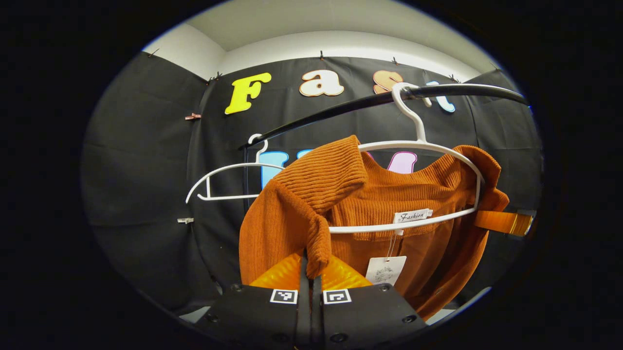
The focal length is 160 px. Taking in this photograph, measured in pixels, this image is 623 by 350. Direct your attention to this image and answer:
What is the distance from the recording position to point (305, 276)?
87mm

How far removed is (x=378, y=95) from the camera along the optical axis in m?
0.168

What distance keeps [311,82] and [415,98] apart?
773mm

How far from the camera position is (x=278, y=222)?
0.127 m

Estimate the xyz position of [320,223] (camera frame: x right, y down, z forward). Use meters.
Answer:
(0.007, 0.038, 0.108)

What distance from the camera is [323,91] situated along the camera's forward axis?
710mm

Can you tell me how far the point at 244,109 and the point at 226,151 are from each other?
29.6 centimetres

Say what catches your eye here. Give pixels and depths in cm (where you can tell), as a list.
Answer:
- black rail (340,109): 21.4 cm
- white plastic hanger (428,146)
- rust-orange ribbed knit sweater (389,199): 17.3 cm

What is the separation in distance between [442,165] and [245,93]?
39.43 inches

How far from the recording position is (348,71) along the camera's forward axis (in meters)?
0.698

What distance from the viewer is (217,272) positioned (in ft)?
2.389

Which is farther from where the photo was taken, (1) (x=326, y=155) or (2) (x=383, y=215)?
(2) (x=383, y=215)

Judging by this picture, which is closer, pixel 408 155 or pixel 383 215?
pixel 383 215

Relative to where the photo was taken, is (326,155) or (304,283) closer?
(304,283)

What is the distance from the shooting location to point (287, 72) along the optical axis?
0.736 meters

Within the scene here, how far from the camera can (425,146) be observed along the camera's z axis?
134 millimetres

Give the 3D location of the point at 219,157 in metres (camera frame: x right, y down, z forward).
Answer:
(-0.513, -0.131, 0.758)

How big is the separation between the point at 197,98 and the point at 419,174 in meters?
1.282
